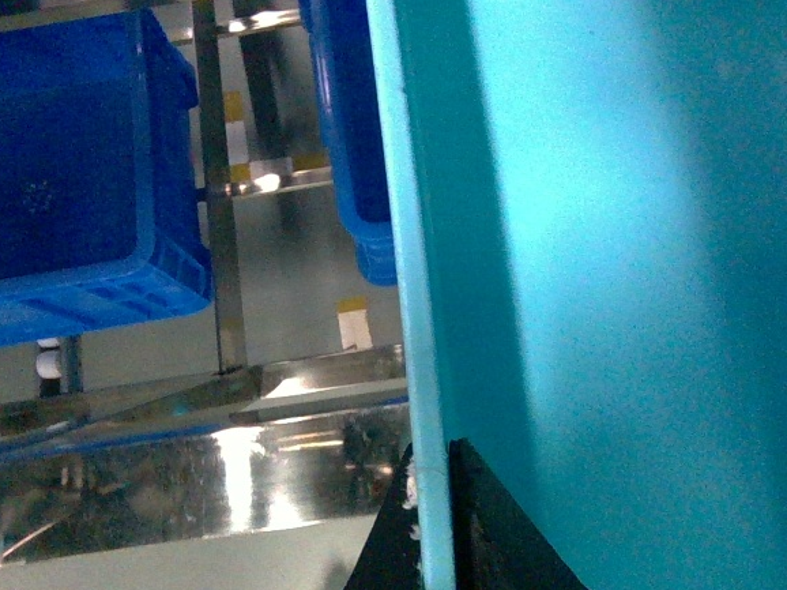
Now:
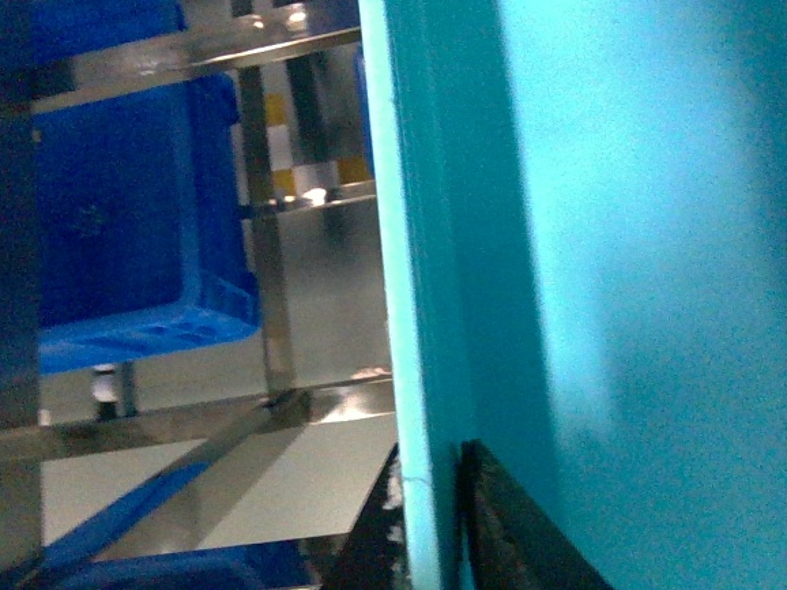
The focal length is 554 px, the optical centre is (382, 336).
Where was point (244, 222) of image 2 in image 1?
[200, 204]
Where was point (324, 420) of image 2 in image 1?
[275, 393]
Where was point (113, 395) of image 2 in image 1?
[58, 371]
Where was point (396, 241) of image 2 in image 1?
moved
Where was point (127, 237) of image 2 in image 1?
[79, 212]
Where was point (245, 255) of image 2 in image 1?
[200, 231]
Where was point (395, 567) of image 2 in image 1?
on the gripper
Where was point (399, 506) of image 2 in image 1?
on the gripper
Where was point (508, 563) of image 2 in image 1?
on the gripper
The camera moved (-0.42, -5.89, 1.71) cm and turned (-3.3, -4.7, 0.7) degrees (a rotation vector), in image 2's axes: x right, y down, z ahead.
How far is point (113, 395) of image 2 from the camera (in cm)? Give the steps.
Same point in image 1: (58, 371)
Lens distortion: small
Without the rotation = (58, 371) rotated by (3.3, 4.7, -0.7) degrees = (117, 342)
Shift in y = 342 - 395 = -53 px
Pixels from centre = 342 - 336 = 6 px
Depth = (focal length × move down - pixels from centre × move ahead) / shift = (554 × (-5.89) - 6 × 1.71) / (-53) = (-3263.06 - 10.26) / (-53) = -3273.32 / (-53) = 61.8 cm
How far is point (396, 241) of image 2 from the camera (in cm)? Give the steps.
Same point in image 1: it moved, so can't triangulate
Depth ≈ 7.8 cm
